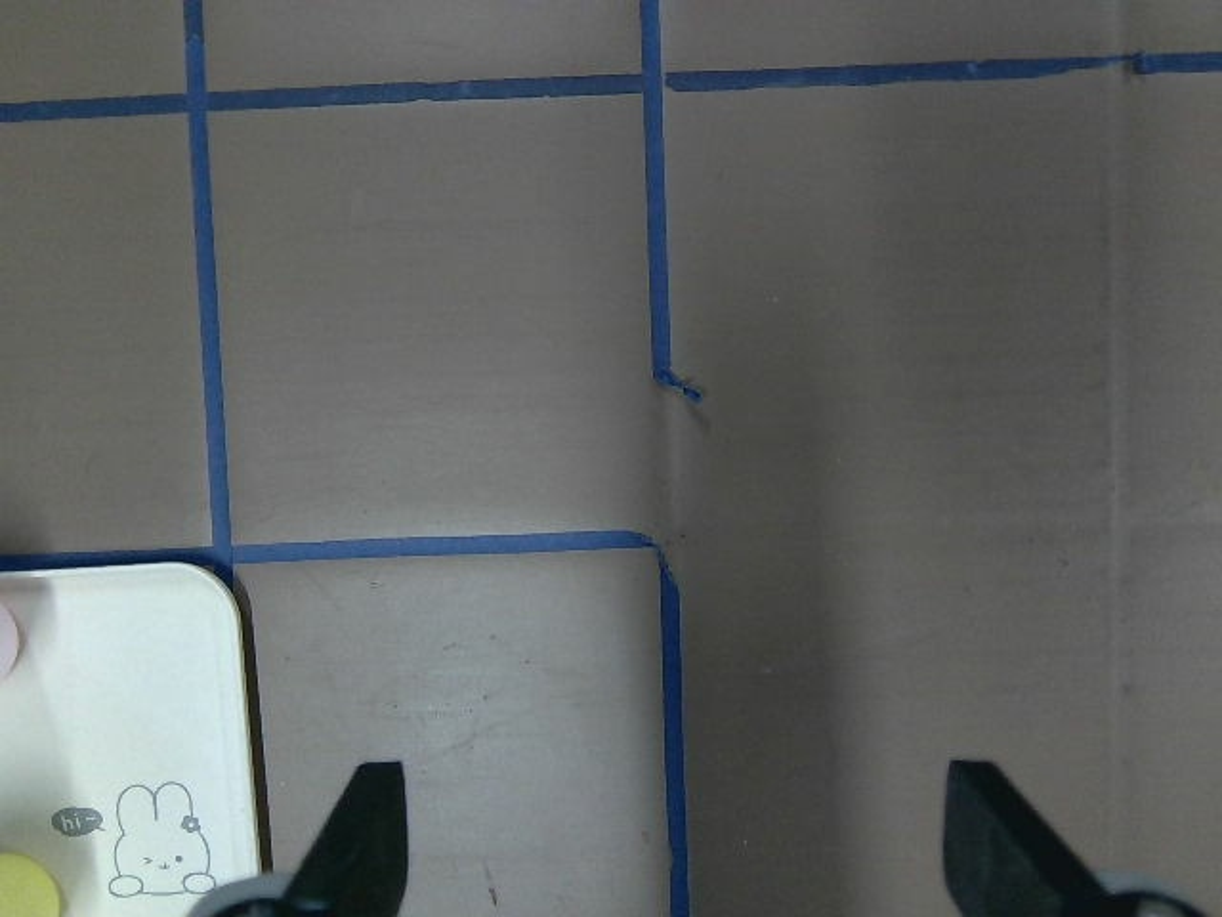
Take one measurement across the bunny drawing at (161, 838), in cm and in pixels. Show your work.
True span: about 4.8 cm
Opposite edges: (117, 841), (202, 837)
Span in the image = sqrt((202 - 117)^2 + (841 - 837)^2) = 85 px
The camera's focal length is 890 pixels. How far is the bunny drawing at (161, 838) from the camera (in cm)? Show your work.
Distance = focal length * true span / span in the image = 890 * 4.8 / 85 = 50.3 cm
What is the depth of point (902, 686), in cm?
48.0
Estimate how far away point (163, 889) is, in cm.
48.7
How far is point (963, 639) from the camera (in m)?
0.48
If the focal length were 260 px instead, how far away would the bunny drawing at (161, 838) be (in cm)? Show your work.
Distance = focal length * true span / span in the image = 260 * 4.8 / 85 = 14.7 cm
